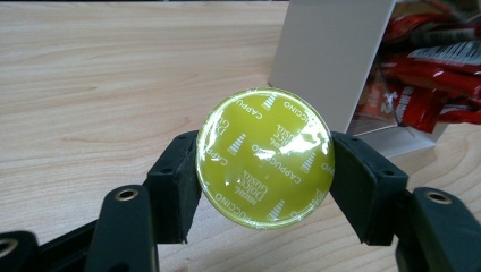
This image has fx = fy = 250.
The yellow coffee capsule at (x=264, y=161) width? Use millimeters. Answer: 50 millimeters
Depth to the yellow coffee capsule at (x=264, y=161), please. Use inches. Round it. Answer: 3 inches
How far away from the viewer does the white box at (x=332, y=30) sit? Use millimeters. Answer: 170 millimeters
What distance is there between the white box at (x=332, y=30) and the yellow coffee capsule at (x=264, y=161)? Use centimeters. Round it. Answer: 13 centimeters
